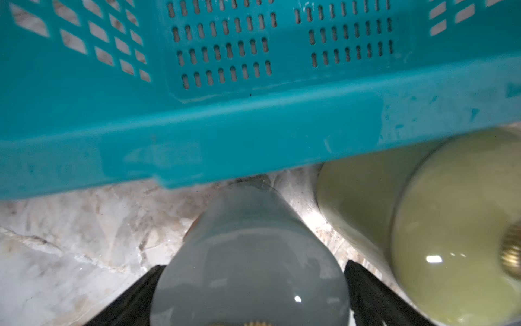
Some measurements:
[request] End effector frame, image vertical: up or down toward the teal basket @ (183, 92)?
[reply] Camera frame says up.
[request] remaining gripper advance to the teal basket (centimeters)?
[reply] Still 8 centimetres.
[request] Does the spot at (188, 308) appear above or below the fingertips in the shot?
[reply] The spot at (188, 308) appears below the fingertips in the shot.
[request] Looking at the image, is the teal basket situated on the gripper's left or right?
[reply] My answer: left.
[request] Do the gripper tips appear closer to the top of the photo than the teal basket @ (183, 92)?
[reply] No.
